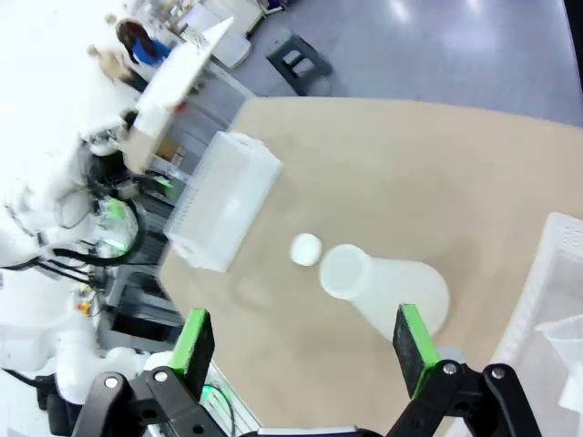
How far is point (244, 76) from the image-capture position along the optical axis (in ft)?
10.175

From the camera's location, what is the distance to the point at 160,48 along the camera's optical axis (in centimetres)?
319.6

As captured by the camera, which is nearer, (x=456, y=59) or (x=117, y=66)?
(x=456, y=59)

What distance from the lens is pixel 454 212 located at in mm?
401

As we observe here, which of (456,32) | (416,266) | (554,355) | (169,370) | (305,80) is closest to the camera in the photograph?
(169,370)

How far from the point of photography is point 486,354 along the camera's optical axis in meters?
0.308

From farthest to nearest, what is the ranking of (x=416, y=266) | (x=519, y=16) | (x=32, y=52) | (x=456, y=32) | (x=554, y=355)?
(x=32, y=52) → (x=456, y=32) → (x=519, y=16) → (x=416, y=266) → (x=554, y=355)

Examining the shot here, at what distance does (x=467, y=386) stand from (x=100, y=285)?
2.138 m

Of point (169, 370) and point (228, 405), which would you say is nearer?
point (169, 370)

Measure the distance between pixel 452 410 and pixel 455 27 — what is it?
2.067m

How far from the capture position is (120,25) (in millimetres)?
2699

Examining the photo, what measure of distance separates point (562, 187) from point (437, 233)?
0.182 metres

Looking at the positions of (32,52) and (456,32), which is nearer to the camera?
(456,32)

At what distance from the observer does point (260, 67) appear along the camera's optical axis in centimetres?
292.9

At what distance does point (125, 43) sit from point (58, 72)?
3.041 feet

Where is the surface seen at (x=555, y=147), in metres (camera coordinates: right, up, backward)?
(0.341, 0.099, -0.325)

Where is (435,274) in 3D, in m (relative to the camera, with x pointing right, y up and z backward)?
(0.172, -0.061, -0.370)

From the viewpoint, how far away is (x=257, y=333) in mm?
558

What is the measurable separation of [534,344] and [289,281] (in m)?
0.389

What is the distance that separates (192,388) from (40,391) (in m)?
3.328

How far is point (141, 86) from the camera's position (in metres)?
3.578

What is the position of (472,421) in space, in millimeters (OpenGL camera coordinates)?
(59, -65, -83)

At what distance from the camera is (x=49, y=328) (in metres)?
0.602
